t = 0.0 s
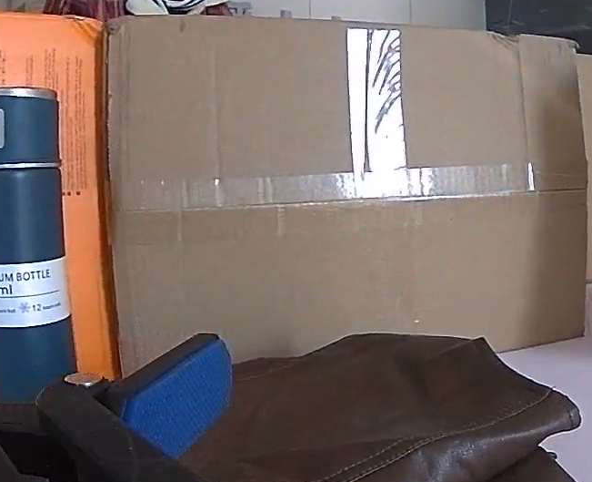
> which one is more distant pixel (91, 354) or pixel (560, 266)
Pixel (560, 266).
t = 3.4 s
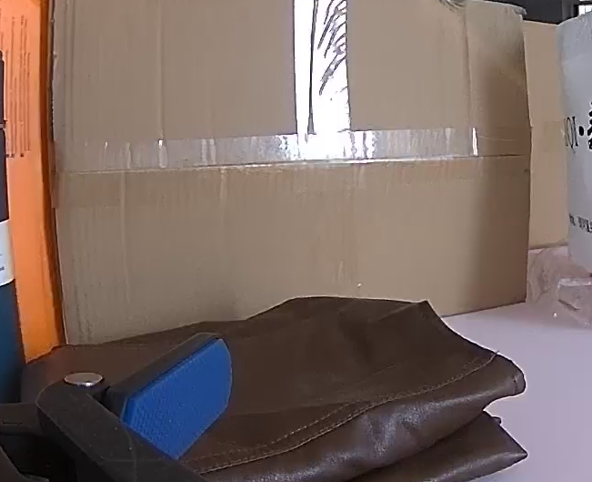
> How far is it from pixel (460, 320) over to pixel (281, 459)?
About 35.8 cm.
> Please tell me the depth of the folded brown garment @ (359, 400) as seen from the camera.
About 29.5 cm.
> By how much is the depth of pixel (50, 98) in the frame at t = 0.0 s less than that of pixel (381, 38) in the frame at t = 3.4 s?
13.0 cm.
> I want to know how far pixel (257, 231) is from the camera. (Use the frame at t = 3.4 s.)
About 52.3 cm.
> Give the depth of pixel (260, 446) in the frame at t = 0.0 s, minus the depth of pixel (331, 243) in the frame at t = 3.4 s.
-23.0 cm.
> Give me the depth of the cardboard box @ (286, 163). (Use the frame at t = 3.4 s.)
About 52.4 cm.
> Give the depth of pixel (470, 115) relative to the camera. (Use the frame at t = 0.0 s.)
About 55.5 cm.
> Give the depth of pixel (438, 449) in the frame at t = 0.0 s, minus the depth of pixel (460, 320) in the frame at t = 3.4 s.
-30.7 cm.
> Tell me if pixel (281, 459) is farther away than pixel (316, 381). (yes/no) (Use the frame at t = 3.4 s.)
No.
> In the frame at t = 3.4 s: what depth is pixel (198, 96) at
About 49.3 cm.
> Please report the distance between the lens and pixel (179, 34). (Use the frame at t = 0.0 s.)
About 48.6 cm.
